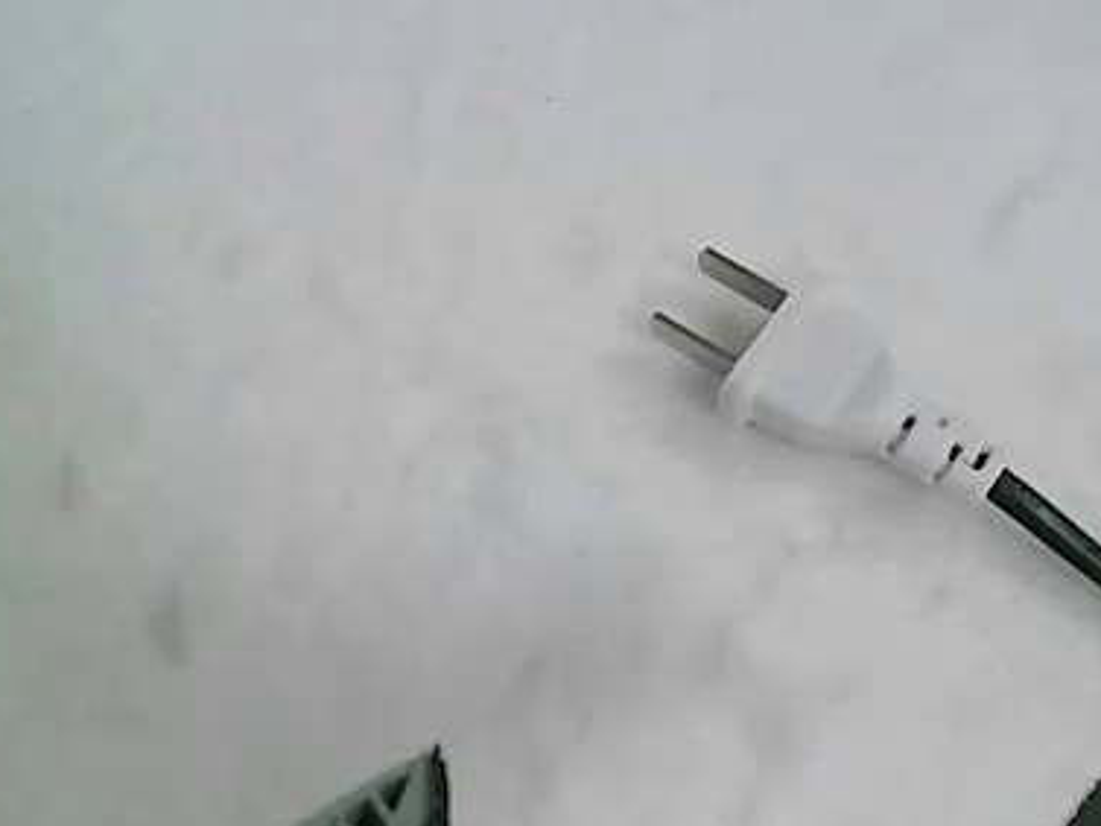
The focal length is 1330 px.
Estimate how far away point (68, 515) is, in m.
0.172
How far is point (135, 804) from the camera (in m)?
0.163
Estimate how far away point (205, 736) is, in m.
0.165
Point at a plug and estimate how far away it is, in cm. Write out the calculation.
Pixel: (810, 375)
Endpoints: (803, 445), (859, 317)
Size in the image = √((859 - 803)² + (445 - 317)²) = 140 px
Physical size ≈ 1.7 cm
Depth = focal length × physical size / size in the image = 1330 × 1.7 / 140 = 16.1 cm
